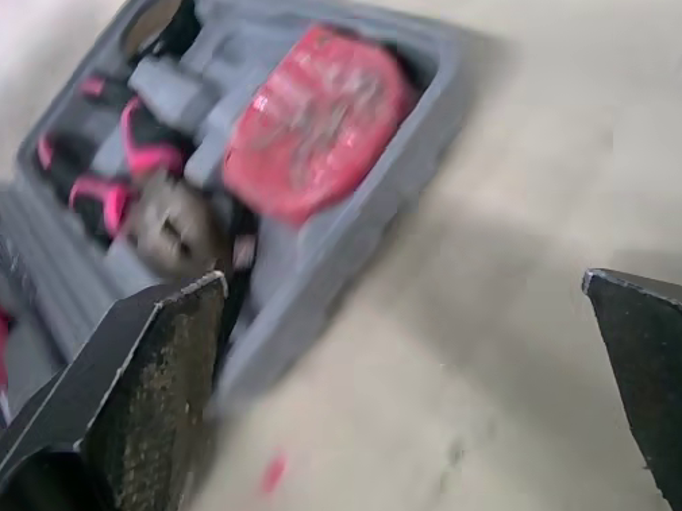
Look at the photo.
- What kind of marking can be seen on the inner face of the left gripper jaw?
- Worn, scuffed patches
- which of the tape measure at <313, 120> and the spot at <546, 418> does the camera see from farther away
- The tape measure at <313, 120>
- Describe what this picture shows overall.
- A gripper with two dark jaws is held open above a pale surface. To the left is an open grey case holding black and pink items and a shiny red packet. The picture is fairly blurry.
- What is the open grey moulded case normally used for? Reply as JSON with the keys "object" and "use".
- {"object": "grey moulded case", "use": "storing and carrying tools"}
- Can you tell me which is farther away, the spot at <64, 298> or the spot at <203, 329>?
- The spot at <64, 298>
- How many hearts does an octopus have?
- Three
